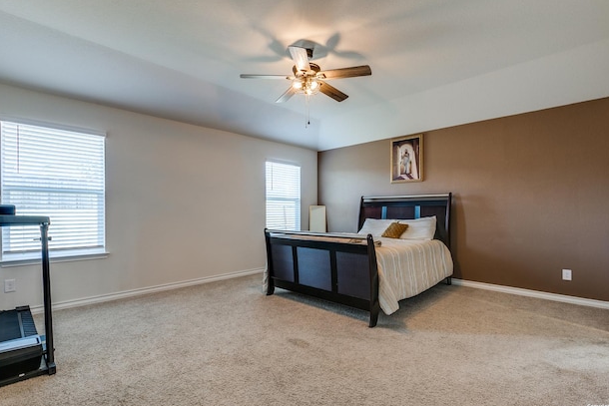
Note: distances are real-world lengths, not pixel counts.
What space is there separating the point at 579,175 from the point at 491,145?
1.05 meters

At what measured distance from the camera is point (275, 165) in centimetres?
581

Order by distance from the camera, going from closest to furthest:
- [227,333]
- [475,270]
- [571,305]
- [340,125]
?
[227,333] < [571,305] < [475,270] < [340,125]

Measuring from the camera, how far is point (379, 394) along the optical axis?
1867 mm

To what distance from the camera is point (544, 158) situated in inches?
150

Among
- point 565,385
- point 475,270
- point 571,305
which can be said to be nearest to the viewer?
point 565,385

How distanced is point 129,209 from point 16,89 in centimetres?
171

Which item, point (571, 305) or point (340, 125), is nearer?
point (571, 305)

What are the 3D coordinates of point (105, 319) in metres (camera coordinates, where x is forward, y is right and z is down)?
(3.19, -2.08, 1.22)

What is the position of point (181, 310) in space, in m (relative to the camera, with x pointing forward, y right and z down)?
(3.46, -1.41, 1.23)

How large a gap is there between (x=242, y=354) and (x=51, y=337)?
4.50 feet

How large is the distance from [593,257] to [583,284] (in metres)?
0.34

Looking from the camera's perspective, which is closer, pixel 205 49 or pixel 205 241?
pixel 205 49

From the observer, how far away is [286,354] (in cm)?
239

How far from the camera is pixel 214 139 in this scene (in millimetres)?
4912

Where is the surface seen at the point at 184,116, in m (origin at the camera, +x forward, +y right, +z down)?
(4.37, -1.73, -1.25)

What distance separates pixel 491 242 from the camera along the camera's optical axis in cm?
423

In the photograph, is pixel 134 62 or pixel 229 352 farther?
pixel 134 62

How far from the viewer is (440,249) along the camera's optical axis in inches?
164

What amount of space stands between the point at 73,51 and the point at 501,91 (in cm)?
477

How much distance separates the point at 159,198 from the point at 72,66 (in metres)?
1.82

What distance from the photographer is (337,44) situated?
116 inches

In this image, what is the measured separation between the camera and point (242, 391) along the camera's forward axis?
1929mm
